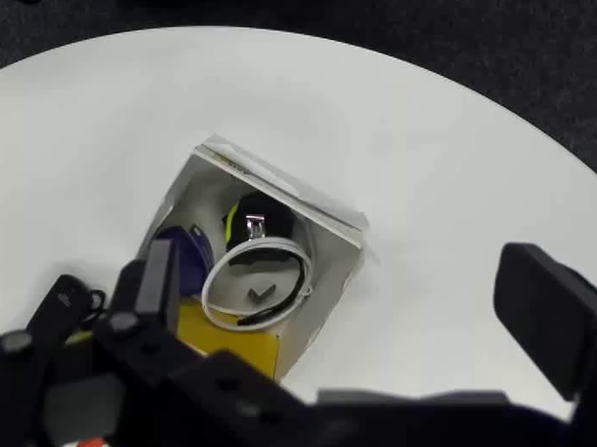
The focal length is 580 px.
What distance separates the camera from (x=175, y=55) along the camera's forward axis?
22.93 inches

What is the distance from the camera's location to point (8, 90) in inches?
23.58

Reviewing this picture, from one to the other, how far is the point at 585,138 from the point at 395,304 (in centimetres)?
83.8

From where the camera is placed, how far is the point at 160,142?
24.00 inches

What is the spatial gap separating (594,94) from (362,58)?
2.846 ft

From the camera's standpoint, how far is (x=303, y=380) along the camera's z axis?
685 millimetres

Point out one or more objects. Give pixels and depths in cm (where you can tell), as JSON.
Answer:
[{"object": "pale ring", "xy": [216, 311]}, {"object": "shiny clip", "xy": [255, 227], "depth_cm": 58.8}]

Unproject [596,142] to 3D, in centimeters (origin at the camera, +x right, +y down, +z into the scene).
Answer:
(60.4, -17.0, 128.5)

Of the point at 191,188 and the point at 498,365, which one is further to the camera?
the point at 498,365

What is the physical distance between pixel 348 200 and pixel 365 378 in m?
0.207

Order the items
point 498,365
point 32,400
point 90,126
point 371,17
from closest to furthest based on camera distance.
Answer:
point 32,400, point 90,126, point 498,365, point 371,17

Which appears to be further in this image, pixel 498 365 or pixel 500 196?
pixel 498 365

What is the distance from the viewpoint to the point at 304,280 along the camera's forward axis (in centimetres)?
62.4

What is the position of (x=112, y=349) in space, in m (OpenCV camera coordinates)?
(-0.034, 0.023, 0.106)

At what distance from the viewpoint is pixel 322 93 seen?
0.589 meters

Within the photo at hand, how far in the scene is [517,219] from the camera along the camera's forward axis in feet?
2.026

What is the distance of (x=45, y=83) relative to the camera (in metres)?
0.595

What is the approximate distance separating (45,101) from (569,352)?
1.945 feet
